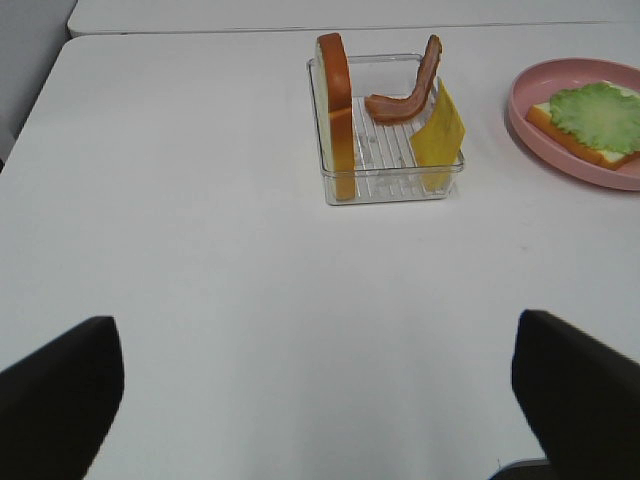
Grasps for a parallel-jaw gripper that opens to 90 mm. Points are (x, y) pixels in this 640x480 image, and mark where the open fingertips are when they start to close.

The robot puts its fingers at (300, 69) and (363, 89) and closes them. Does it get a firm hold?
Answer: Yes

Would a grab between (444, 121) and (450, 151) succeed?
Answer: No

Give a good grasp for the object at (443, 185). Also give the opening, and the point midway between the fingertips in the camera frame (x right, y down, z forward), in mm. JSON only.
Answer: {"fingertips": [[315, 97], [354, 92]], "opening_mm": 36, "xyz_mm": [15, -108, 433]}

